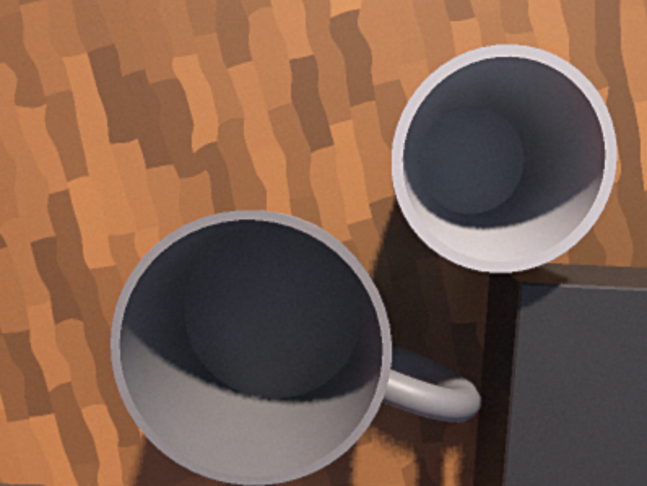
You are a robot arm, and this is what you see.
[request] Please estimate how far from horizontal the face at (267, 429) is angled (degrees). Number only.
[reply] 85
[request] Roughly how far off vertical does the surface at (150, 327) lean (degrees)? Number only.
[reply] 5
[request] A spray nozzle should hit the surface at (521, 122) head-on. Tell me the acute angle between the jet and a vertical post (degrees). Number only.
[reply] 79
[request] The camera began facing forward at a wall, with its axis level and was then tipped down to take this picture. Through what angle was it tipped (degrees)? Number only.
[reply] 84
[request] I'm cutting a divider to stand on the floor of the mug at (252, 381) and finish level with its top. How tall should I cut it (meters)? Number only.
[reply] 0.06
